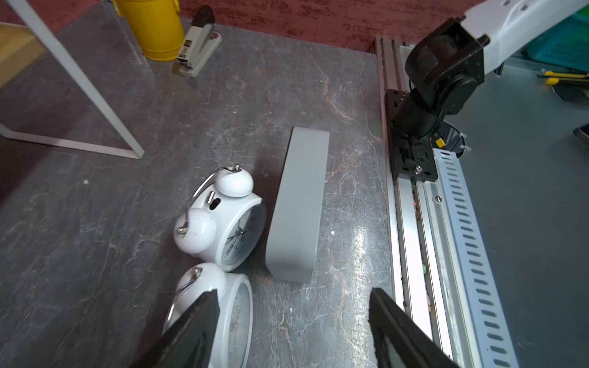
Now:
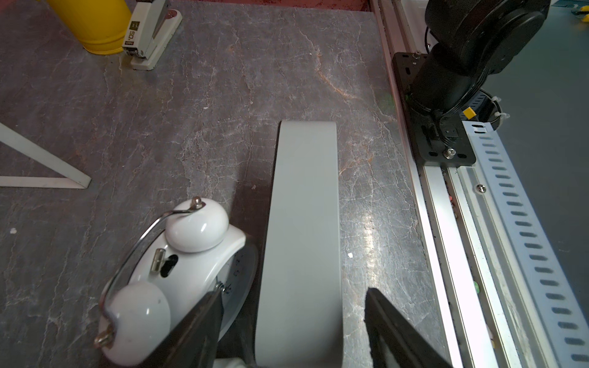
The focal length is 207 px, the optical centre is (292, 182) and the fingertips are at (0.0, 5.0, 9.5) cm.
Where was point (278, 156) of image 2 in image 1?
[289, 151]
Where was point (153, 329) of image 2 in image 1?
[207, 233]
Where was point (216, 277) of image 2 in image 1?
[240, 219]
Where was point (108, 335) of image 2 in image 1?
[184, 228]
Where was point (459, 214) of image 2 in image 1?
[419, 216]
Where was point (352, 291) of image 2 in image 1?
[331, 257]
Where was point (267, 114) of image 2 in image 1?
[281, 123]
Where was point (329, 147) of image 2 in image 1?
[322, 147]
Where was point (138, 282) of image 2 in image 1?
[197, 208]
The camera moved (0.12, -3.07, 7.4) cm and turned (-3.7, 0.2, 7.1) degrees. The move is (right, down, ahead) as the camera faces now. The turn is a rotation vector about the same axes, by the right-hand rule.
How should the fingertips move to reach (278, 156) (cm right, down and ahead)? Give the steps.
Match in image 1: (289, 151)
Lens distortion: small, but non-square pixels can throw off triangulation
Depth by eye: about 13.8 cm
Right of the camera = (x - centre x) * depth / focal length = (278 - 292) * 13.8 / 207 = -0.9 cm
Down from the camera = (y - centre y) * depth / focal length = (156 - 182) * 13.8 / 207 = -1.7 cm
From the fingertips = (right, down, depth) - fingertips = (-0.9, -1.7, 13.8) - (0.0, 5.0, 9.5) = (-0.9, -6.7, 4.3) cm
Would closing now pinch that exact spot? no
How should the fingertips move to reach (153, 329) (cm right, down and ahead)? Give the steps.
Match in image 1: (207, 233)
Lens distortion: small
With the camera's turn undone = (207, 233) rotated by (3.7, -0.2, -7.1) degrees = (214, 229)
Shift in y = 229 - 329 = -100 px
Pixels from centre = 229 - 182 = 47 px
Depth = (focal length * move down - pixels from centre * move ahead) / shift = (207 * (-3.07) - 47 * 7.4) / (-100) = (-635.49 - 347.8) / (-100) = -983.29 / (-100) = 9.8 cm
Right of the camera: about -6.6 cm
Down from the camera: about 6.6 cm
From the fingertips = (right, down, depth) - fingertips = (-6.6, 6.6, 9.8) - (0.0, 5.0, 9.5) = (-6.6, 1.6, 0.3) cm
Would closing now pinch that exact spot? no
